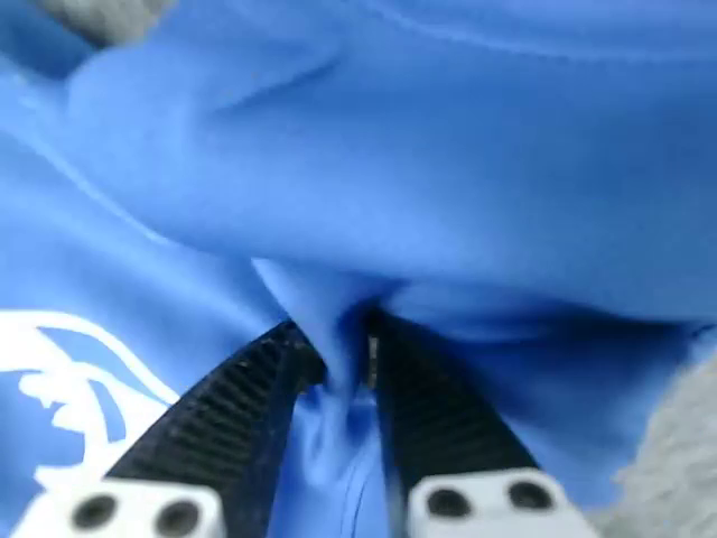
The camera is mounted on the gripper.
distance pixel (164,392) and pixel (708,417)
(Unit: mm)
141 millimeters
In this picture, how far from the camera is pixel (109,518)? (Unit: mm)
74 millimeters
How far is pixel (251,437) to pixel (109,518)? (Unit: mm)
25 millimeters
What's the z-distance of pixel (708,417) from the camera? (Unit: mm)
125 millimeters
